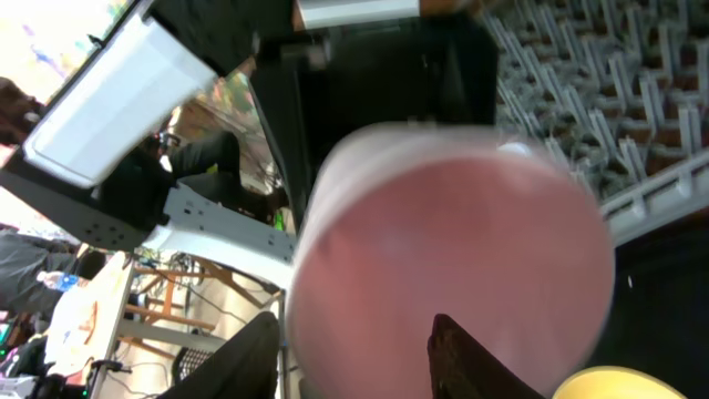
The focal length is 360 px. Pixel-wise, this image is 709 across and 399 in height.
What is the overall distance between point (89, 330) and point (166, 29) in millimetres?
1564

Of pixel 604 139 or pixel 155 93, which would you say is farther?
pixel 604 139

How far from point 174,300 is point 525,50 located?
282.0 cm

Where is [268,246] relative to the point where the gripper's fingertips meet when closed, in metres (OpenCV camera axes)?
(-0.102, 0.024, 0.349)

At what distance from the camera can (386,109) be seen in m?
0.180

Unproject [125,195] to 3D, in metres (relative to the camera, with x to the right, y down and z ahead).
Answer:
(-0.219, -0.003, 0.346)

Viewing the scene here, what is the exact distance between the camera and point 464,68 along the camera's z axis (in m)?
0.154

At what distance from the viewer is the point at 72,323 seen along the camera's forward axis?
141.1cm

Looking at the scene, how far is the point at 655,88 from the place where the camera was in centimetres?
44.3

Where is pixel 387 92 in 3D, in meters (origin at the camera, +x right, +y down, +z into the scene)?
(0.017, -0.051, 0.174)

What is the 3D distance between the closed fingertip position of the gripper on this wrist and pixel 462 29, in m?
0.129

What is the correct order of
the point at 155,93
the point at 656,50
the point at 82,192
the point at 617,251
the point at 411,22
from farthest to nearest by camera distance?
the point at 656,50 > the point at 617,251 > the point at 82,192 > the point at 155,93 > the point at 411,22

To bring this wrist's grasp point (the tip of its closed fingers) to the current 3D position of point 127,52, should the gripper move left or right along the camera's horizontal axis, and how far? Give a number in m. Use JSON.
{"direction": "left", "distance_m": 0.143}

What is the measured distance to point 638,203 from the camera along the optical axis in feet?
1.135

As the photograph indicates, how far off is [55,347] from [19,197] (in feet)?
4.925

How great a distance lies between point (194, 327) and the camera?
92.17 inches

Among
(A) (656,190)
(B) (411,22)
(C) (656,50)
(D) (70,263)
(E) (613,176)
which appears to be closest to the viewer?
(B) (411,22)

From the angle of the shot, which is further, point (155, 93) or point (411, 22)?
point (155, 93)

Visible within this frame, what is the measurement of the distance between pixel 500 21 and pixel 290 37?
60.7 centimetres

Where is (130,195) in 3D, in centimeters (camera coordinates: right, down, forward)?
(-21.6, -0.3, 35.0)

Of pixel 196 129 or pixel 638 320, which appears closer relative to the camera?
pixel 638 320

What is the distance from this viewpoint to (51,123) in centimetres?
27.4

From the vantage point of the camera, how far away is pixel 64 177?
30.4cm

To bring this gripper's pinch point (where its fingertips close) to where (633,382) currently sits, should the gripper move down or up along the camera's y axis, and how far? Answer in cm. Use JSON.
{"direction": "down", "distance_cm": 12.8}

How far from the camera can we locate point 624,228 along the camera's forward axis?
360 millimetres

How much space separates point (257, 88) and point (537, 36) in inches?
23.99

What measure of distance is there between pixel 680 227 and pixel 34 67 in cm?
300.1
